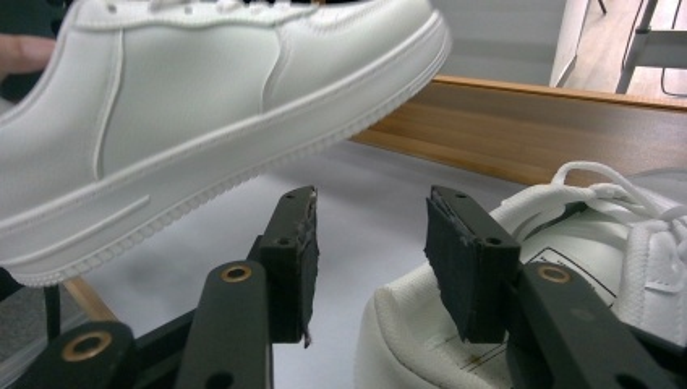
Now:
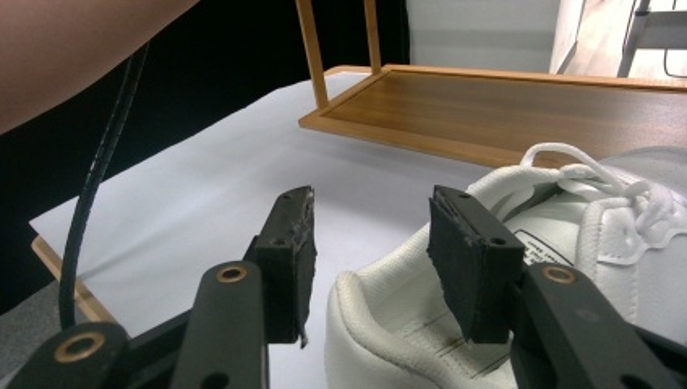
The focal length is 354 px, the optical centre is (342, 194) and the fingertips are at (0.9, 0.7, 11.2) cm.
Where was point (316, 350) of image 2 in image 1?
[341, 357]
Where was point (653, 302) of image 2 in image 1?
out of view
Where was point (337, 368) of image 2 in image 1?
[375, 383]
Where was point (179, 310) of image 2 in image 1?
[184, 310]
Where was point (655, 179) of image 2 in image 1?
[680, 201]
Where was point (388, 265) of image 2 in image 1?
[417, 279]
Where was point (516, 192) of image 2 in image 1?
[546, 210]
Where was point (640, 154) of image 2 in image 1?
[662, 175]
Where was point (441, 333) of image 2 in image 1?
[463, 349]
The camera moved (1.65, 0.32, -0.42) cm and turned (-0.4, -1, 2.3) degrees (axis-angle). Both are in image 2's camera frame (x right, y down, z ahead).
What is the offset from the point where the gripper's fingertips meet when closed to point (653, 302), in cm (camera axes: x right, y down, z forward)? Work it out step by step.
Same point in image 1: out of view, so can't triangulate
Depth ≈ 12.7 cm
Right of the camera = (x - centre x) * depth / focal length = (653 - 342) * 12.7 / 354 = 11.2 cm
Down from the camera = (y - centre y) * depth / focal length = (302 - 194) * 12.7 / 354 = 3.9 cm
From the fingertips = (right, down, depth) - fingertips = (11.2, 3.9, 12.7) - (0.9, 0.7, 11.2) = (10.3, 3.2, 1.5) cm
Between the fingers? no
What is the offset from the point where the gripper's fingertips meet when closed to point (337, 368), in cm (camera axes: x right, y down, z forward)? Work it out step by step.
Same point in image 1: (375, 383)
Lens distortion: small
Without the rotation = (375, 383) rotated by (0.4, 1, -2.3) degrees = (389, 379)
Shift in x = 389 - 337 = 52 px
Pixels from centre = 389 - 342 = 47 px
Depth = (focal length * move right - pixels from centre * move ahead) / shift = (354 * 1.65 - 47 * (-0.42)) / 52 = (584.1 - (-19.74)) / 52 = 603.84 / 52 = 11.6 cm
Right of the camera = (x - centre x) * depth / focal length = (337 - 342) * 11.6 / 354 = -0.2 cm
Down from the camera = (y - centre y) * depth / focal length = (368 - 194) * 11.6 / 354 = 5.7 cm
From the fingertips = (right, down, depth) - fingertips = (-0.2, 5.7, 11.6) - (0.9, 0.7, 11.2) = (-1.1, 5.0, 0.4) cm
Between the fingers? no
